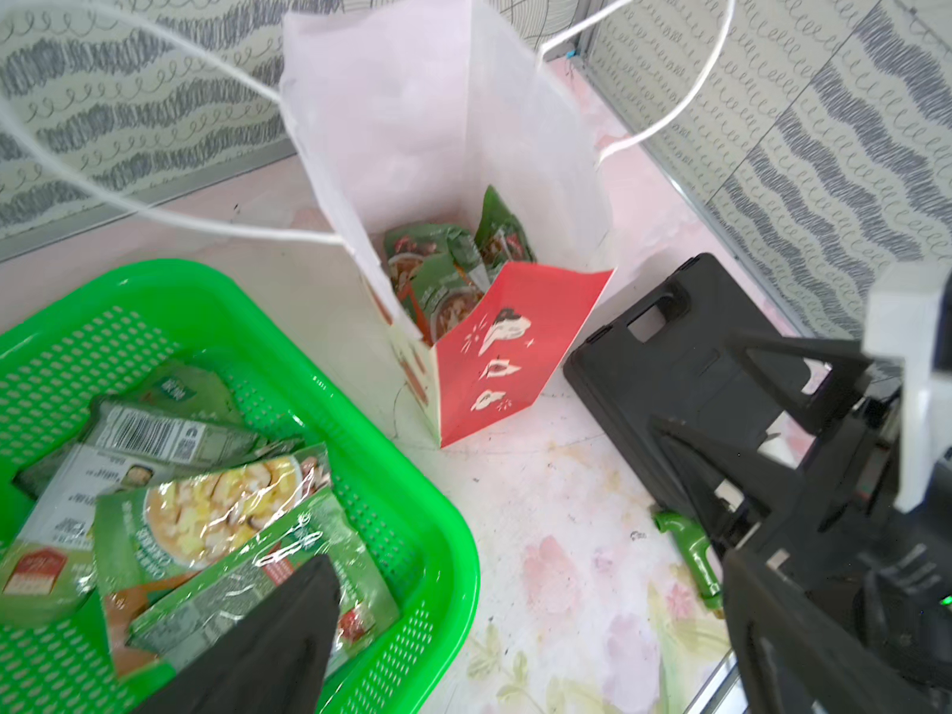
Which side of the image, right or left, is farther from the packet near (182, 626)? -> Right.
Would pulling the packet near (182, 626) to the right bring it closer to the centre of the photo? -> Yes.
